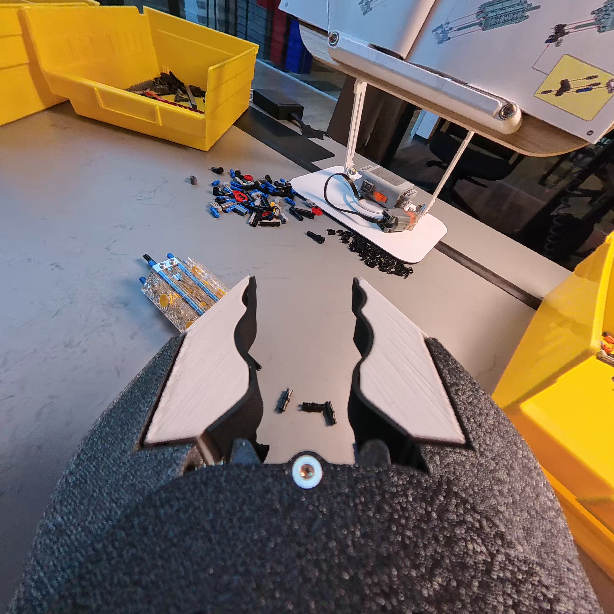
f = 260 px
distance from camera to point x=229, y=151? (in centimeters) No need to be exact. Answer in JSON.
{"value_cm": 41}
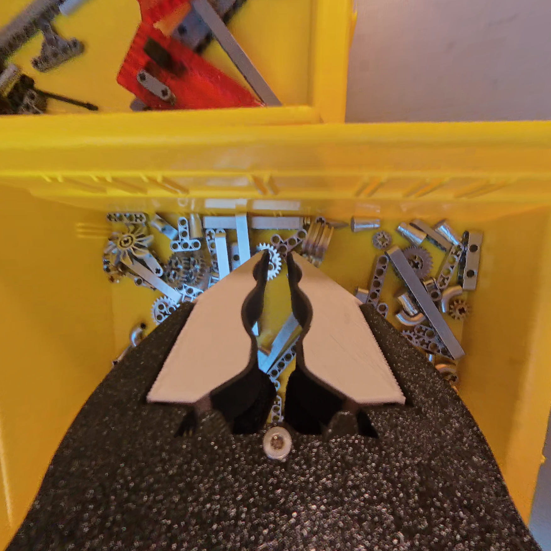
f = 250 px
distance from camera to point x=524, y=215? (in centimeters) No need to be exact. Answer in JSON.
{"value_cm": 13}
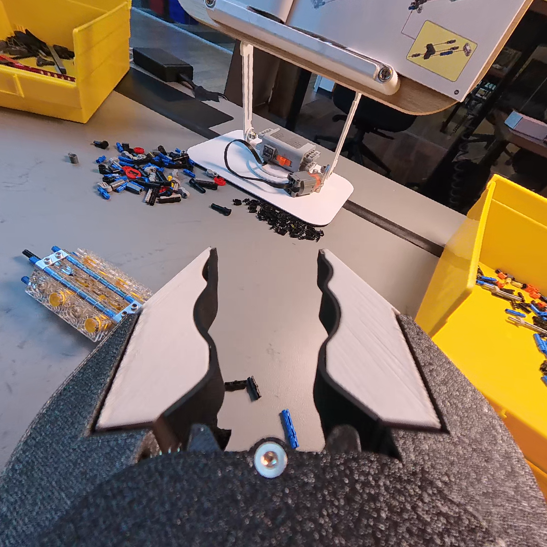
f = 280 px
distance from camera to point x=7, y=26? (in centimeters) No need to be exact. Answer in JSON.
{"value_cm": 48}
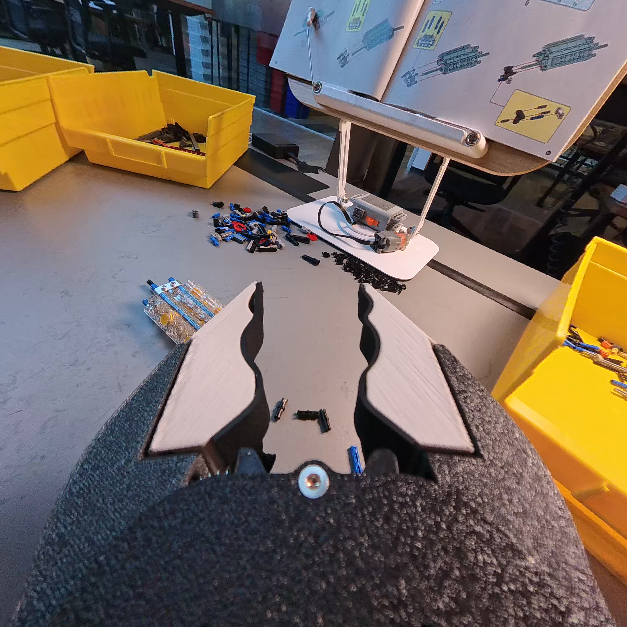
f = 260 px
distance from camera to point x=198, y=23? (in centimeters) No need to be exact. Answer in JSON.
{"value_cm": 423}
